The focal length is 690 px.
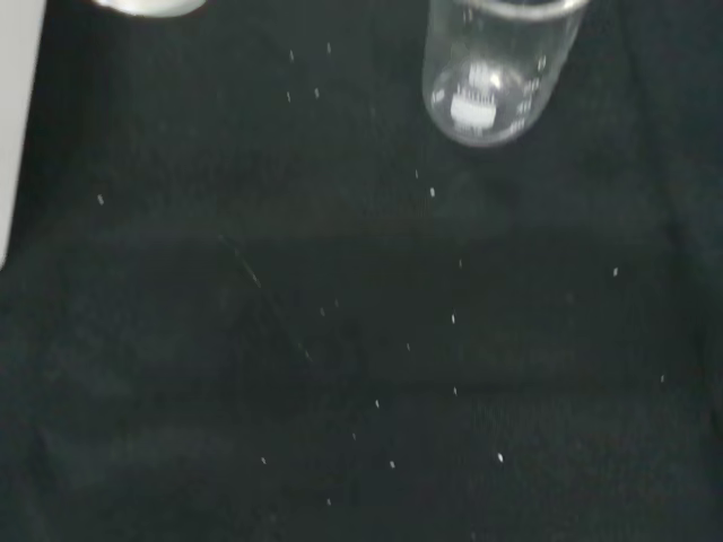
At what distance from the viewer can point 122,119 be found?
0.277 metres

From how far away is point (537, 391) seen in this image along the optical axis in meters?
0.238

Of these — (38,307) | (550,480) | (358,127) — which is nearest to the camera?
(550,480)

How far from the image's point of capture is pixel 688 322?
0.811 ft

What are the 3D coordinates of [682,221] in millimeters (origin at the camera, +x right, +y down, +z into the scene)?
(119, -19, 261)

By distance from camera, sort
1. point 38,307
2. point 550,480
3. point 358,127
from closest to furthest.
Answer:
point 550,480
point 38,307
point 358,127

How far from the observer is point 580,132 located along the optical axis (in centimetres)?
27.5

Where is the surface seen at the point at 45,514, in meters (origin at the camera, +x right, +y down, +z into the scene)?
(-0.102, 0.078, 0.224)

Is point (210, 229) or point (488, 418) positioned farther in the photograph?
point (210, 229)

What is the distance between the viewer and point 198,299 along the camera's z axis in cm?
25.0

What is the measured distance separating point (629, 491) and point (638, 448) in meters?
0.014

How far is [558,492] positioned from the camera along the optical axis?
22.6 cm

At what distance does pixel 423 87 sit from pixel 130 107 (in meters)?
0.117

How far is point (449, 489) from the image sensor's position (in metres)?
0.227

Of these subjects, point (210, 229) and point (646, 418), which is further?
point (210, 229)

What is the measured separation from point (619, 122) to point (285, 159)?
0.438 ft

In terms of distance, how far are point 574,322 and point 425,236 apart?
62 mm

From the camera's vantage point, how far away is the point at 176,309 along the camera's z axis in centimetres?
24.8

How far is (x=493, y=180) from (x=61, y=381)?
0.173 m

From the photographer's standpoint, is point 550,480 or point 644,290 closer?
point 550,480

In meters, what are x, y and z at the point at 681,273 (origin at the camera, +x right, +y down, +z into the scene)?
(0.115, 0.001, 0.254)

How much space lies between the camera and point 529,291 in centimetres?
25.1

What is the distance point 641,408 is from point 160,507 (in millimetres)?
163
